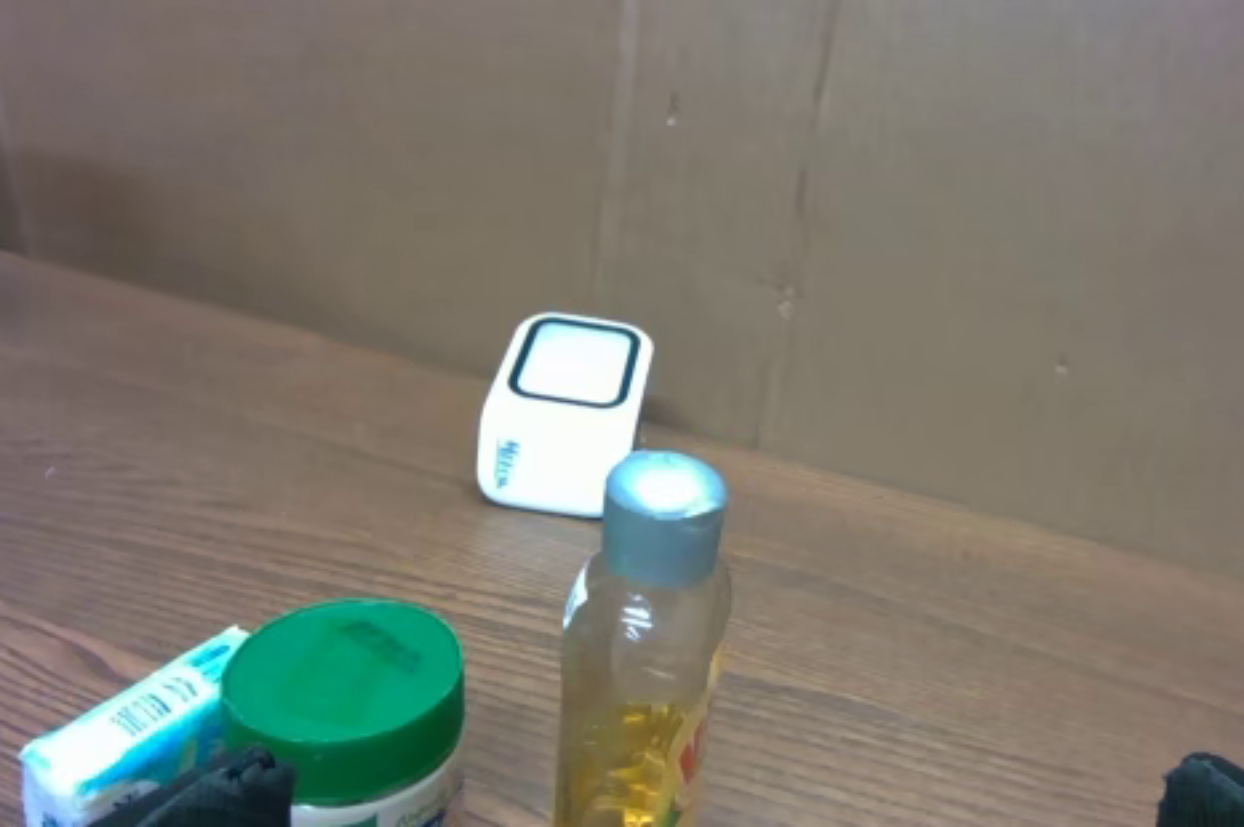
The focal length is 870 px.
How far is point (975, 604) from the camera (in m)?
0.504
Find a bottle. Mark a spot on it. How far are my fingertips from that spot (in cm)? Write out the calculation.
Where the fingertips would meet: at (745, 793), depth ≈ 9.5 cm
Bottle: at (652, 596), depth ≈ 21.7 cm
Forward = object depth - fingertip depth = 21.7 - 9.5 = 12.2 cm
Right of the fingertips ≈ -2.3 cm
Down from the fingertips ≈ -0.5 cm
Total distance = sqrt(forward^2 + right^2 + down^2) = sqrt(12.2^2 + (-2.3)^2 + (-0.5)^2) = 12.4 cm
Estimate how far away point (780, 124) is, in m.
0.575
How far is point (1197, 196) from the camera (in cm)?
51.8
